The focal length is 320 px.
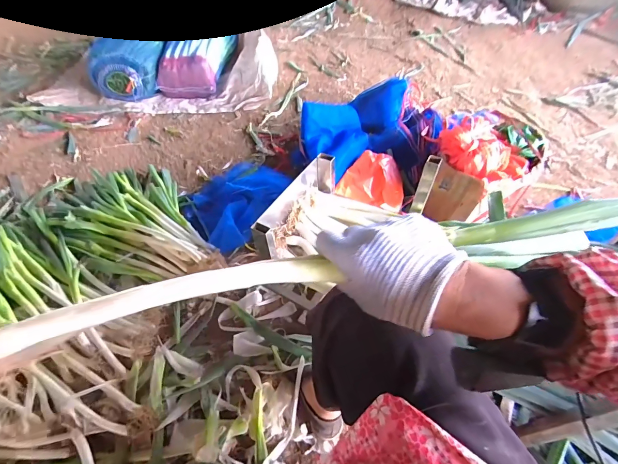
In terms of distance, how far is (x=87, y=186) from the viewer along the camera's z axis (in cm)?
117.5

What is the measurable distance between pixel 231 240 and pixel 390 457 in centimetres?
78.3

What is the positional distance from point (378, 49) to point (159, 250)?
70.14 inches

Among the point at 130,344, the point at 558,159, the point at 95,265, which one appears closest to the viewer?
the point at 130,344

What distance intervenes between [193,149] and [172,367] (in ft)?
3.091

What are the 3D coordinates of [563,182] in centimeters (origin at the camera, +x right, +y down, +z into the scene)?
(98.4, -19.0, 128.2)

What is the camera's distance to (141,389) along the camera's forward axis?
2.415ft

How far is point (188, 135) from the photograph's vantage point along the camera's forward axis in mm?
1460

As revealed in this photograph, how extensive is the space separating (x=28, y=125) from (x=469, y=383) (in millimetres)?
1995

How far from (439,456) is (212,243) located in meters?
0.850

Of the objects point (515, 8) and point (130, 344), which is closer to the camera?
point (130, 344)

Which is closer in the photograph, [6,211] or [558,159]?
[6,211]

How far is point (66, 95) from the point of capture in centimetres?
162.7

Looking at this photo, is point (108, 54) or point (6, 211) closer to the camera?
point (6, 211)

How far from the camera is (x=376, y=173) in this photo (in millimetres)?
1076

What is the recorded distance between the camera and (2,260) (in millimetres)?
882

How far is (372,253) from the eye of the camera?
245 mm

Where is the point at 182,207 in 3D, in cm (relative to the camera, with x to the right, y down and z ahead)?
(-46.7, -8.8, 116.3)

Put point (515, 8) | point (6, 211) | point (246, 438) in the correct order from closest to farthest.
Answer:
point (246, 438)
point (6, 211)
point (515, 8)

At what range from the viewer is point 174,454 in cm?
65.4

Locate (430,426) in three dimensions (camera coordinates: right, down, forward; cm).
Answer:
(12.8, 20.7, 33.7)

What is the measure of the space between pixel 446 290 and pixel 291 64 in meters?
1.893

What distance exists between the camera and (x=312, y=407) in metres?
0.696
